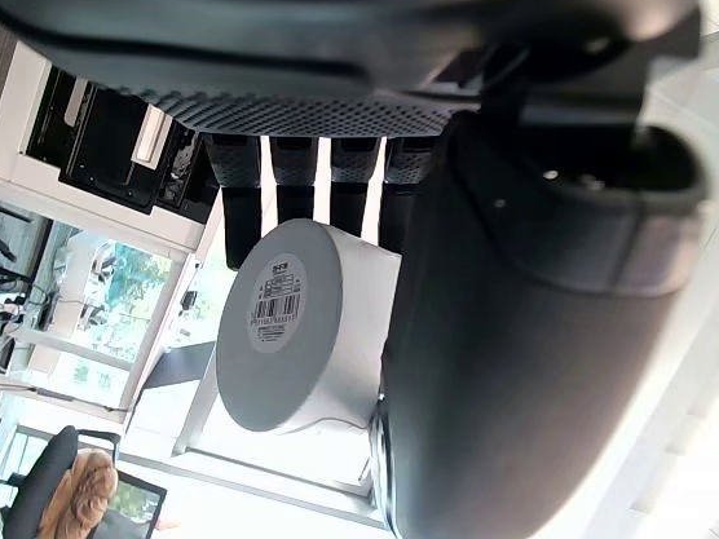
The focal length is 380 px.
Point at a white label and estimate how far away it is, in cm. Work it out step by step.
Location: (281, 290)
Opposite edges: (265, 352), (290, 255)
Apparent span = √((290 - 265)² + (352 - 255)²) = 100 px
Actual span ≈ 2.9 cm
Depth = focal length × actual span / apparent span = 380 × 2.9 / 100 = 11.0 cm
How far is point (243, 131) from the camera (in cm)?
10.4
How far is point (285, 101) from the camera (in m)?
0.085
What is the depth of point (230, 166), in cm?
13.2
